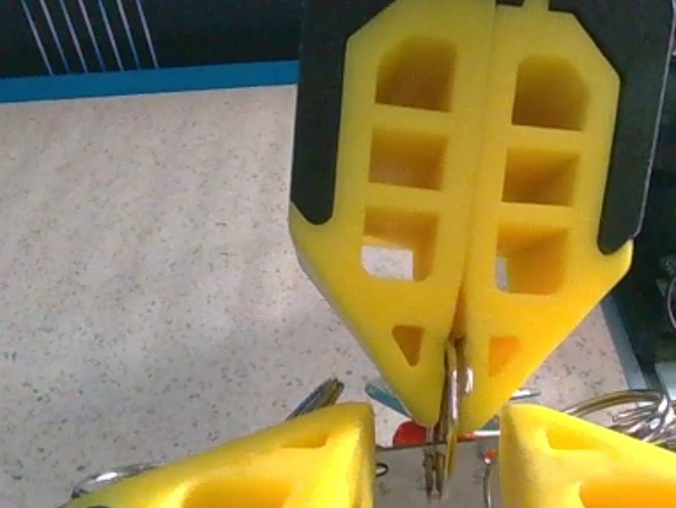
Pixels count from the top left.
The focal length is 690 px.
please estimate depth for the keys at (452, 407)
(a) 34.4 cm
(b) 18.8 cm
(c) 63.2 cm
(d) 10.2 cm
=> (d)
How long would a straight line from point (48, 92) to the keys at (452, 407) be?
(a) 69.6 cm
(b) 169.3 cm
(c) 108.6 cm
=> (a)
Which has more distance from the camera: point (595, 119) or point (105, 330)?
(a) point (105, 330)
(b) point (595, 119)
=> (a)
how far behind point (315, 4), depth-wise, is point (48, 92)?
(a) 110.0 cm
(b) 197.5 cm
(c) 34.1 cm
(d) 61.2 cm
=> (d)
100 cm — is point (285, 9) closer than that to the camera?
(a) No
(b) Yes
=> (b)
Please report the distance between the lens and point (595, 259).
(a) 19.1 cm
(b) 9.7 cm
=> (b)
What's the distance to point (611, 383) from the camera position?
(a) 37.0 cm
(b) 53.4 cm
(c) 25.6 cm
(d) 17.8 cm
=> (a)
